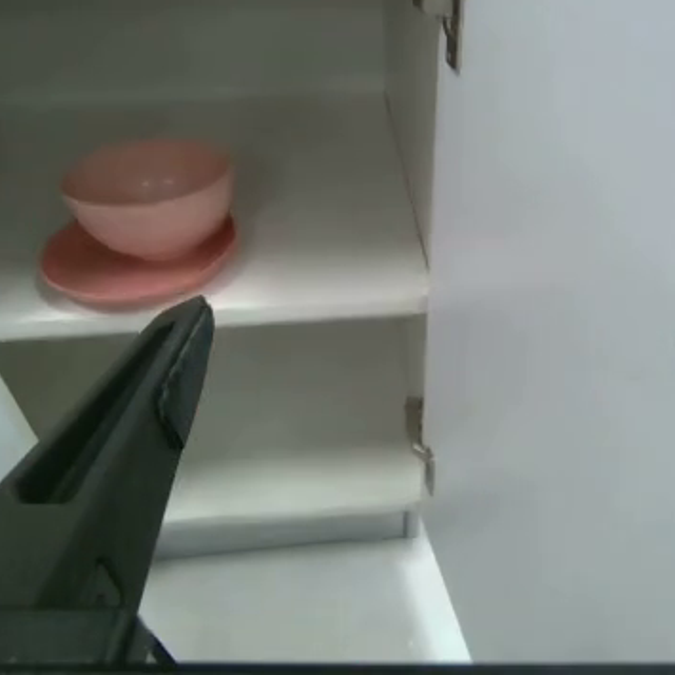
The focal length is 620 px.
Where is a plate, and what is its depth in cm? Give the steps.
Pixel: (118, 269)
Endpoints: (40, 270), (228, 261)
Span in the image = √((228 - 40)² + (270 - 261)²) = 188 px
Physical span ≈ 15.4 cm
Depth = focal length × physical span / span in the image = 620 × 15.4 / 188 = 50.8 cm
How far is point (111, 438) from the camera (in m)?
0.08
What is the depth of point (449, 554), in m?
0.60
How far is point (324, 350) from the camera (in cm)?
80.6
